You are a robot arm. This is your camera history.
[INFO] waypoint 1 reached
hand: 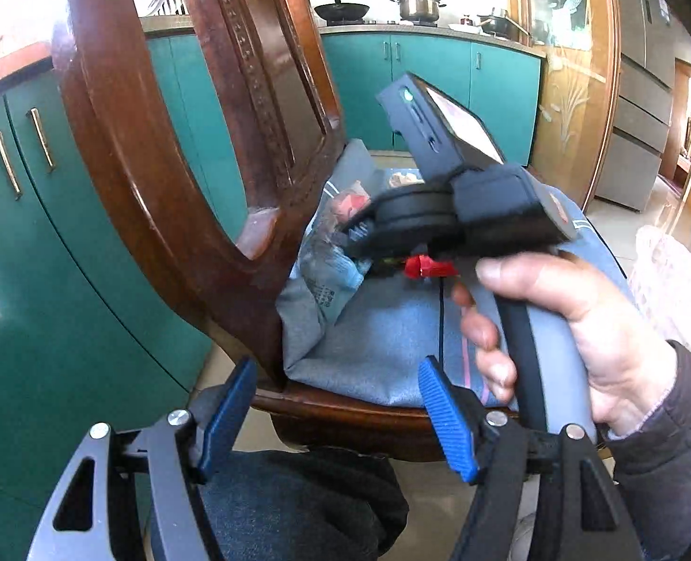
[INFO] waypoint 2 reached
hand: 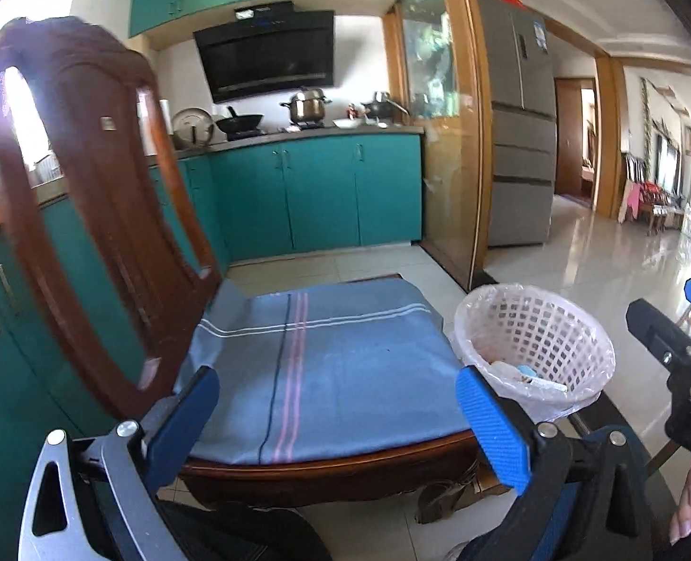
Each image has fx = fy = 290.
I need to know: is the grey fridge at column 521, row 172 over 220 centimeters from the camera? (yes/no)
No
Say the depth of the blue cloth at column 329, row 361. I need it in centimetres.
41.5 centimeters
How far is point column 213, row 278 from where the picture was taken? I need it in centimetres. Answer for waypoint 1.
13.4 centimeters
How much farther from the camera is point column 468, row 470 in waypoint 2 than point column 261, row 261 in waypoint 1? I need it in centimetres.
13.8 centimeters
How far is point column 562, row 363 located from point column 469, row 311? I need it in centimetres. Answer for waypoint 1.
5.8 centimeters
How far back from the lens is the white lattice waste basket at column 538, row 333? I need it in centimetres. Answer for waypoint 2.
47.4 centimeters
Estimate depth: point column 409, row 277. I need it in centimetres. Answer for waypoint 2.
155.3 centimeters
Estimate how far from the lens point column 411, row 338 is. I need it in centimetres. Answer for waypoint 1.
22.8 centimeters
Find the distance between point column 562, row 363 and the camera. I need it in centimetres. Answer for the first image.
9.9 centimeters
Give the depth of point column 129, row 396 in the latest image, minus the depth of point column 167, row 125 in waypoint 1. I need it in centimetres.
12.5 centimeters
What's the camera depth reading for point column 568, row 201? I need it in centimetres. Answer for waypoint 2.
331.5 centimeters
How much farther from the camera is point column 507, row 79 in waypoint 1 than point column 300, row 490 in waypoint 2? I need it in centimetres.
82.0 centimeters
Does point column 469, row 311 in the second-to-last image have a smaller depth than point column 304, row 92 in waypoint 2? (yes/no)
Yes
